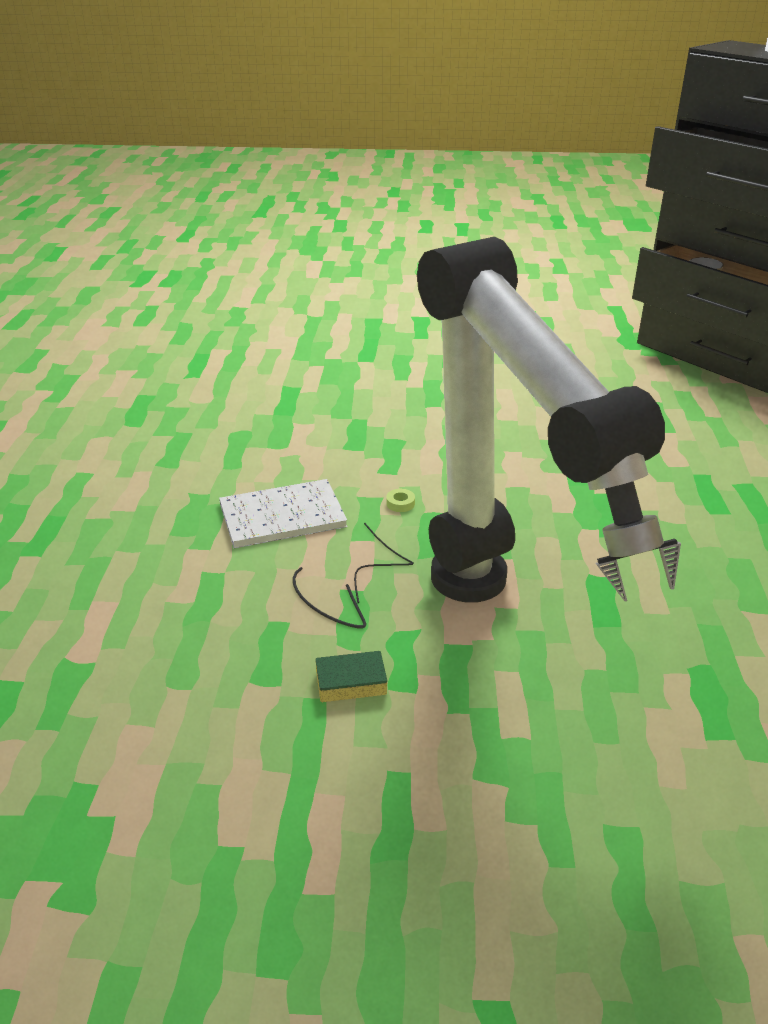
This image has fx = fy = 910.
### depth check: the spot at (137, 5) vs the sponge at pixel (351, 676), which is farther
the spot at (137, 5)

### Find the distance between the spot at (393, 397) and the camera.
232 cm

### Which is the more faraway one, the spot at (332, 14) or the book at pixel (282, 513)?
the spot at (332, 14)

